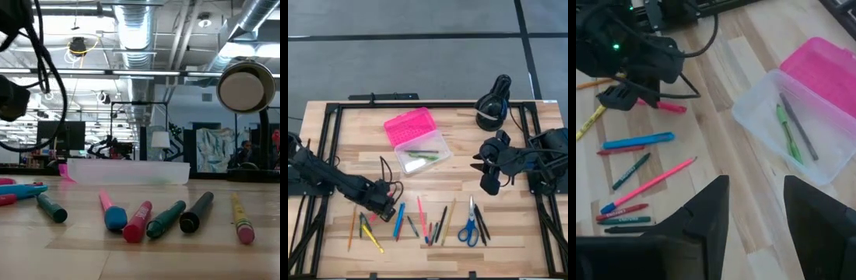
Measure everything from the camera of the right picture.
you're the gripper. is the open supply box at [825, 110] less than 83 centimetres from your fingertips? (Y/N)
Y
